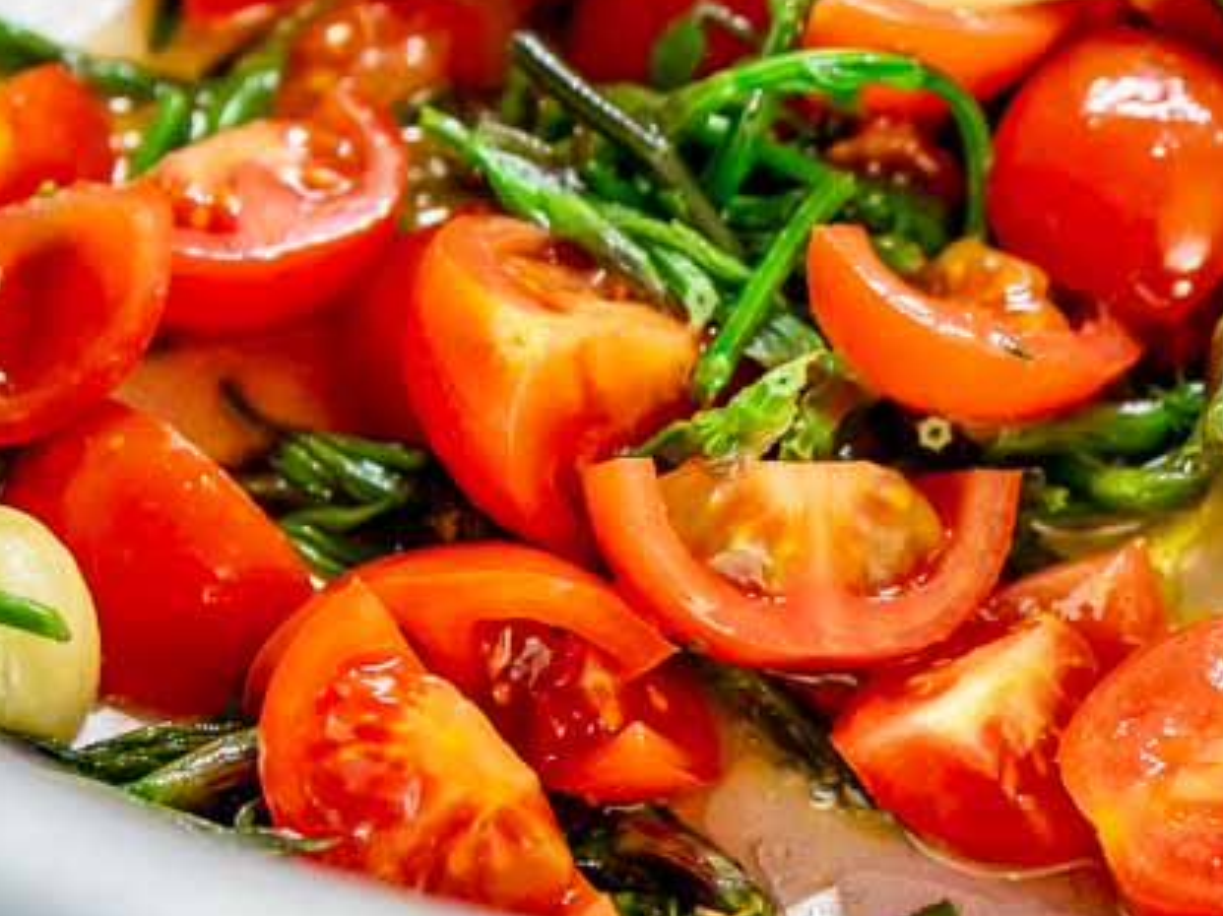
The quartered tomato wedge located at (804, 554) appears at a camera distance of 13.0in.
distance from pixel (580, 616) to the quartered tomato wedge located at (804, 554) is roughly 0.7in
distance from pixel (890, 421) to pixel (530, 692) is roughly 1.6in
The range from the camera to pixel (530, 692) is 12.8in.
